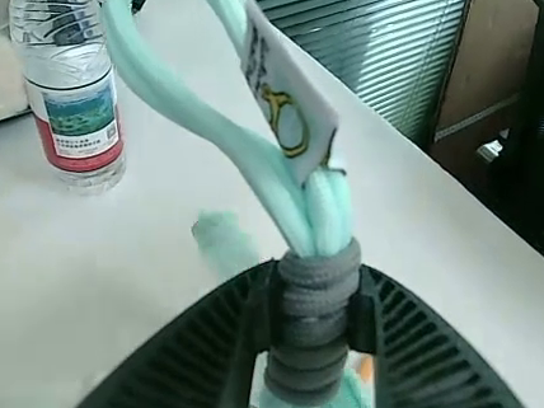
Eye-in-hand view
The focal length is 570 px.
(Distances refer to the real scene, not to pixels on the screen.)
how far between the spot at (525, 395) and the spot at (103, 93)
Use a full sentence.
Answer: The Euclidean distance from the spot at (525, 395) to the spot at (103, 93) measures 39.8 cm.
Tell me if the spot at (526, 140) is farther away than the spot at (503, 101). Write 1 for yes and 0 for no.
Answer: 0
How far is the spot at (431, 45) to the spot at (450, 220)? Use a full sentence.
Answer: A string stretched from the spot at (431, 45) to the spot at (450, 220) would measure 78.6 cm.
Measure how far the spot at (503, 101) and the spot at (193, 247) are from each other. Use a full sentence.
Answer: A straight line from the spot at (503, 101) to the spot at (193, 247) would be 116.0 cm long.
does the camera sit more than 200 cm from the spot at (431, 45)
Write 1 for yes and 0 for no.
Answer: 0
